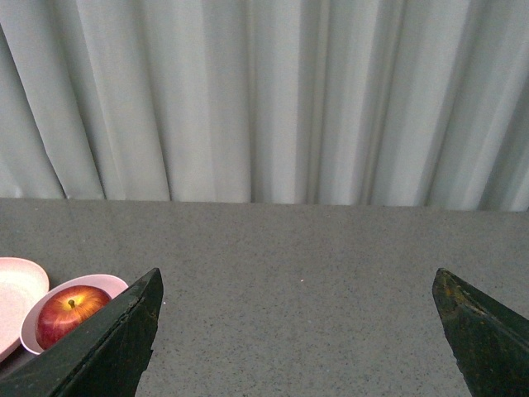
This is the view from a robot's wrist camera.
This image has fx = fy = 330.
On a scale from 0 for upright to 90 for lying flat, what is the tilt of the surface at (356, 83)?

2°

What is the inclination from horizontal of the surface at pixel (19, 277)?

41°

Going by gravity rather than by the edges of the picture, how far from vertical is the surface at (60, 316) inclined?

62°

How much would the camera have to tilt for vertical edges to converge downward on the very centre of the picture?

61°

